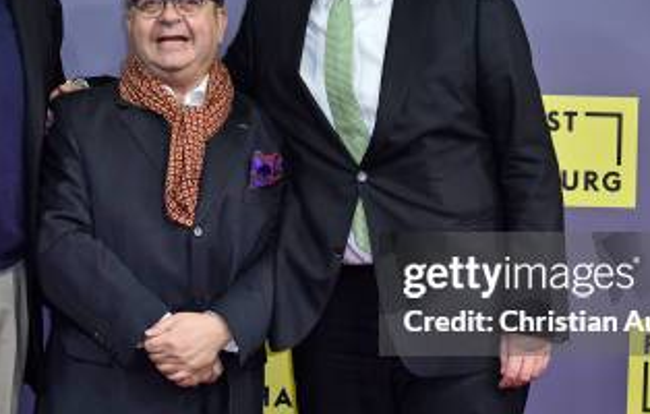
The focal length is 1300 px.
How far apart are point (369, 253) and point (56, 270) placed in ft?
1.67

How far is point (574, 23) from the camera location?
2.90 m

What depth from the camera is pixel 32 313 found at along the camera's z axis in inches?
88.2

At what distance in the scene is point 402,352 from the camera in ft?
7.03

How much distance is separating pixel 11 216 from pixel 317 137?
1.71 feet

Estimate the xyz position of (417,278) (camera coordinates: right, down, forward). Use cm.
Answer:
(15, 12, 214)

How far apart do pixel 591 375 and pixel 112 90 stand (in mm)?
1410

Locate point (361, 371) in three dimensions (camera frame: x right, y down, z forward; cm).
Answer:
(6, 28, 220)

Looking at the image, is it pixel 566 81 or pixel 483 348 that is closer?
pixel 483 348

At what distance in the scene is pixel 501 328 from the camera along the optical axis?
2.18 metres

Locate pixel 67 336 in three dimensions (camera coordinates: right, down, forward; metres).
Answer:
(-0.41, 0.21, 2.06)

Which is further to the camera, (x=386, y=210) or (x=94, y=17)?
(x=94, y=17)

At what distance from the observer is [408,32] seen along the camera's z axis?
2.14 metres

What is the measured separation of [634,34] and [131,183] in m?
1.37

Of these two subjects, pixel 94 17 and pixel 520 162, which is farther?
pixel 94 17

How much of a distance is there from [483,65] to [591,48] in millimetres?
845

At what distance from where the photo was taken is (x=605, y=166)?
2.92 m

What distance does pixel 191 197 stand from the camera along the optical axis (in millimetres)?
2015

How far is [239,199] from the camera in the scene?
6.77ft

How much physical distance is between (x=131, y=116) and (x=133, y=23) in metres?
0.15

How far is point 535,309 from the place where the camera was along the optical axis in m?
2.18
